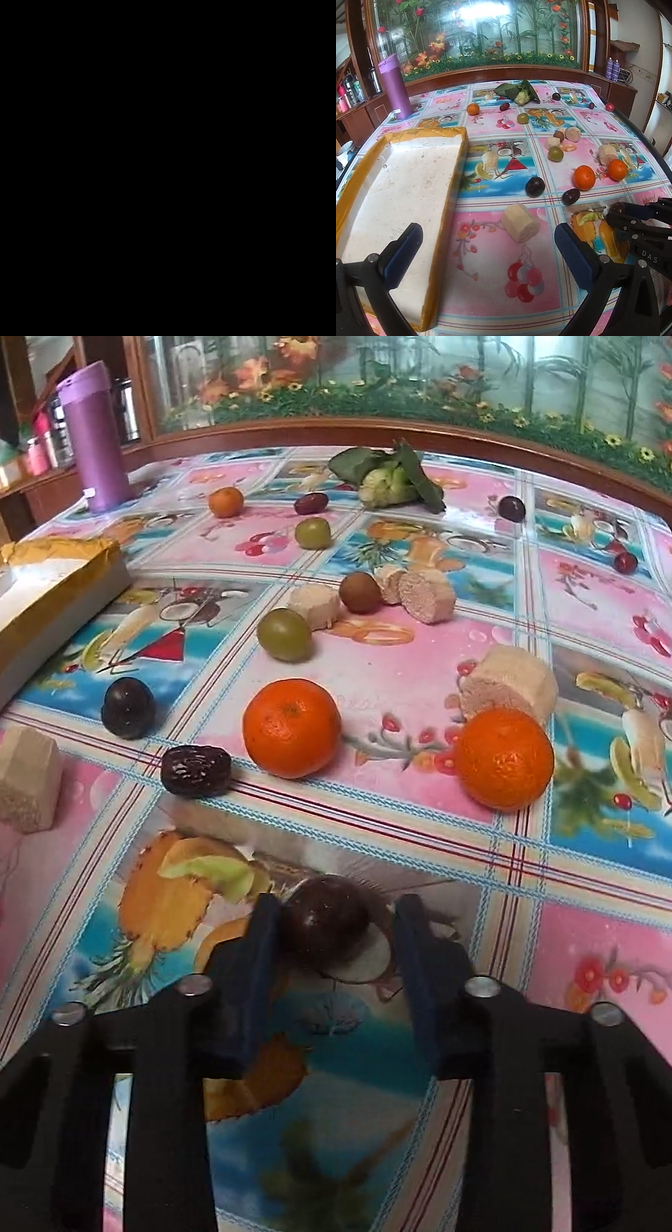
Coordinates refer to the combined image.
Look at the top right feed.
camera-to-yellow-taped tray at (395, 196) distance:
202 mm
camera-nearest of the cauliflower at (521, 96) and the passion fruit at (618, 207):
the passion fruit
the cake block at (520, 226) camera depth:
146 mm
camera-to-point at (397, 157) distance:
265 mm
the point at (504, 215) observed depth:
161 mm
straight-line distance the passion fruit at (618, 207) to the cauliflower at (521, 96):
345 mm
